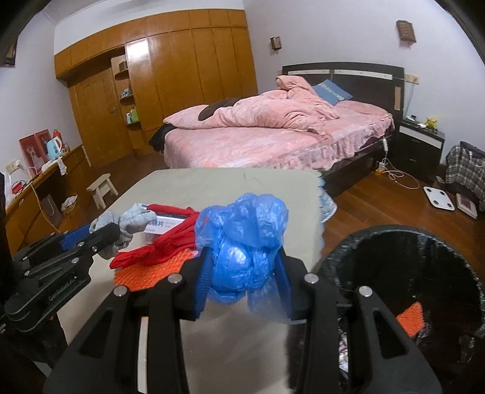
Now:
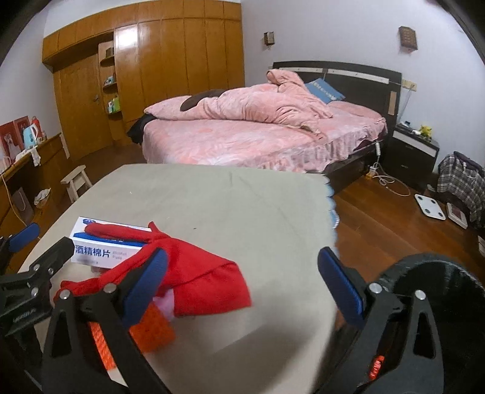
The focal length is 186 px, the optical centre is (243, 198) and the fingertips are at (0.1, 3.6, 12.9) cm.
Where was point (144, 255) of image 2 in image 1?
[187, 224]
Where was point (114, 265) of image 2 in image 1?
[165, 231]
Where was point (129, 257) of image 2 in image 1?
[175, 225]
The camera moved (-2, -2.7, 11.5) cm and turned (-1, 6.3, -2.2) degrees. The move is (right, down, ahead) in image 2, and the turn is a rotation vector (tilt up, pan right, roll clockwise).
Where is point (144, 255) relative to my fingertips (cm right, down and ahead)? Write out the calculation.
Same point in image 1: (187, 224)
Lens distortion: too large to triangulate
Estimated depth ≈ 16.2 cm
Right of the camera ≈ -9.9 cm
Down from the camera ≈ 5.7 cm
From the fingertips = (right, down, depth) - fingertips = (-9.9, 5.7, 16.2) - (0.1, 3.6, 12.9) = (-10.0, 2.1, 3.3) cm
Would closing now pinch that exact spot? no
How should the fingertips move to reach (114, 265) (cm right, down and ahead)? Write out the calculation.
Same point in image 1: (165, 231)
Lens distortion: too large to triangulate
Estimated depth ≈ 15.5 cm
Right of the camera ≈ -13.8 cm
Down from the camera ≈ 7.1 cm
From the fingertips = (right, down, depth) - fingertips = (-13.8, 7.1, 15.5) - (0.1, 3.6, 12.9) = (-13.9, 3.5, 2.6) cm
Would closing now pinch that exact spot? no
